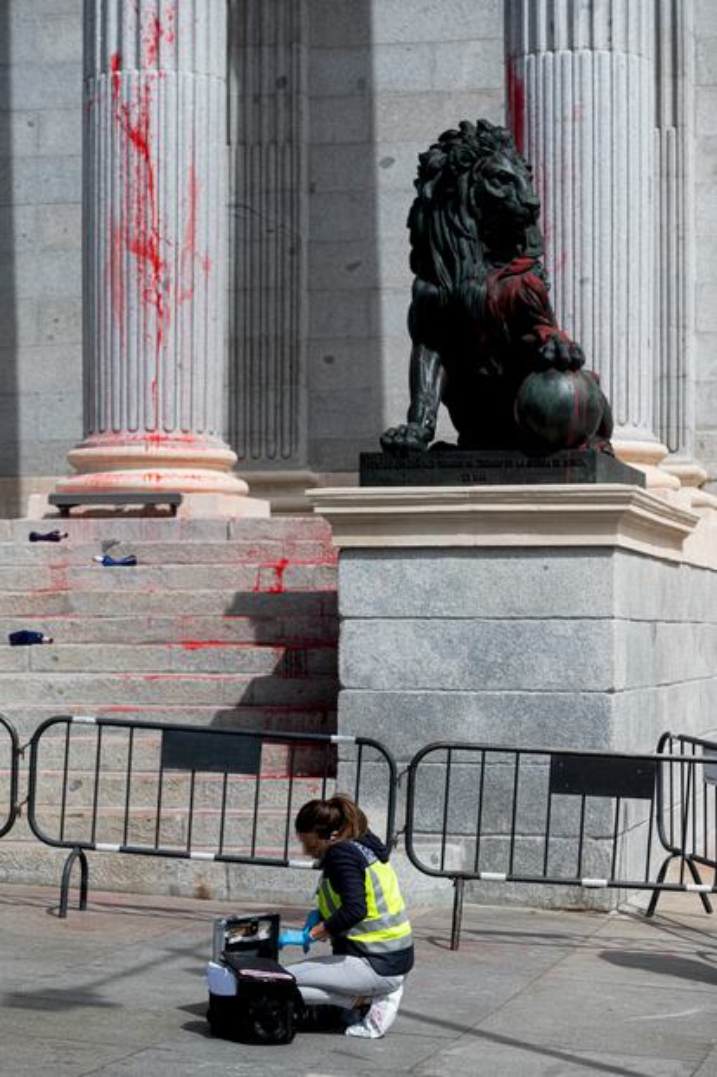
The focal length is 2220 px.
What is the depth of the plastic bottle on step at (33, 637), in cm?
1596.1
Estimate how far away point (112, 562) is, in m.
16.953
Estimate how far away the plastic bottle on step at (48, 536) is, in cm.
1801.6
